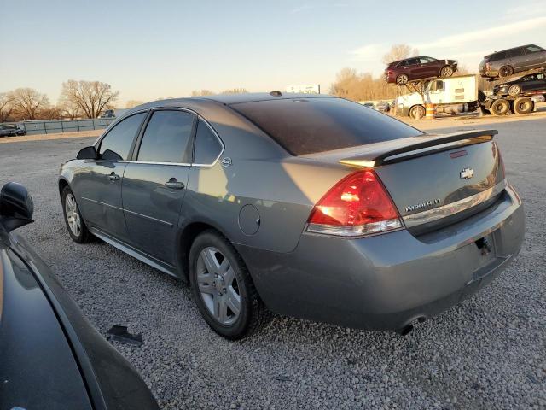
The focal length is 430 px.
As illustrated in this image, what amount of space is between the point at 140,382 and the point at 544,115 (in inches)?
1026

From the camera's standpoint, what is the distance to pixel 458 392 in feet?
6.91

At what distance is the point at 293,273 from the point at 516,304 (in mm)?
1776

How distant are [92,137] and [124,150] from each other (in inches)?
1063

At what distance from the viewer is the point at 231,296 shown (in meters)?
2.62

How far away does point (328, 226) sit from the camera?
205cm

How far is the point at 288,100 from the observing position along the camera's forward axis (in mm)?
3215

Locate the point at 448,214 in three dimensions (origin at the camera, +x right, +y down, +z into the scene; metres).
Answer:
(0.93, 0.05, 2.25)

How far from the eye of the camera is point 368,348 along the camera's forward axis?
2539 mm

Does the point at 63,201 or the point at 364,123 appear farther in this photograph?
the point at 63,201

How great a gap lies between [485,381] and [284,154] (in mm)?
1579

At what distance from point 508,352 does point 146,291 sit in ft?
8.58

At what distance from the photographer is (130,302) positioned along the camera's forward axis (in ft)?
10.8

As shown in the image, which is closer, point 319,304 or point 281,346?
point 319,304

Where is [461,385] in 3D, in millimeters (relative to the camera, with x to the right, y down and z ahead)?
(957, 914, 2158)

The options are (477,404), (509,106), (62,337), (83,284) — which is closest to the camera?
(62,337)

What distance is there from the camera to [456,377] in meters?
2.23

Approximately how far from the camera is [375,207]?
2023mm

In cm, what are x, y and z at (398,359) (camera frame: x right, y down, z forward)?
(71, 87, 242)

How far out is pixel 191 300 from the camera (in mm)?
3316

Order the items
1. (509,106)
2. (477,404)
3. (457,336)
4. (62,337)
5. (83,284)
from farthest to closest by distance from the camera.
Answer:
(509,106)
(83,284)
(457,336)
(477,404)
(62,337)

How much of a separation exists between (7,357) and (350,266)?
4.53 ft
